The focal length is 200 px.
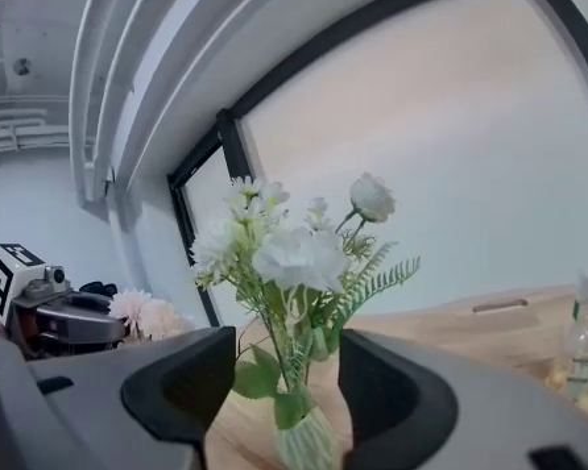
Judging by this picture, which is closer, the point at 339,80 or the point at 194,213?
the point at 339,80

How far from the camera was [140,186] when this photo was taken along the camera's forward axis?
4.629 feet

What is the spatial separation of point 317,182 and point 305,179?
6.5cm

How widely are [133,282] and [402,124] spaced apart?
8.582ft

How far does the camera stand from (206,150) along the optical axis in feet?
3.991

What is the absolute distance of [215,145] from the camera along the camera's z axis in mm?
1171

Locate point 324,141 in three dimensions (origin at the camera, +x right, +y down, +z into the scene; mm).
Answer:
(138, -410, 823)

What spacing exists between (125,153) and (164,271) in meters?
1.071

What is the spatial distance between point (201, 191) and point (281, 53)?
1.062 m

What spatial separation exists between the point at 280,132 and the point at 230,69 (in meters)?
0.393

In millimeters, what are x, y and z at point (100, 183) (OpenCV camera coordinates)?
(-1909, -518, 1446)

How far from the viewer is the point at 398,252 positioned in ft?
2.422

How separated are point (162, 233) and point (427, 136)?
1879 mm

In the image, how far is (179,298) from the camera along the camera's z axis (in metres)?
1.550

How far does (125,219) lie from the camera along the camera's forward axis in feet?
6.022

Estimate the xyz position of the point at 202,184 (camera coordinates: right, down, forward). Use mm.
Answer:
(-677, -374, 1364)

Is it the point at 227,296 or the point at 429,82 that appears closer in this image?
the point at 429,82

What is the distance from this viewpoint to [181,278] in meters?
1.575

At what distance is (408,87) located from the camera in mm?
585

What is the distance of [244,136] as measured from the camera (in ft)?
3.522

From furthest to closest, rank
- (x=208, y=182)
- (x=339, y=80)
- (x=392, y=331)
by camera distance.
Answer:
1. (x=208, y=182)
2. (x=339, y=80)
3. (x=392, y=331)

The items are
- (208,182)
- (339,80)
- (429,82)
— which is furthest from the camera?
(208,182)

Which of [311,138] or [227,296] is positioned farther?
[227,296]
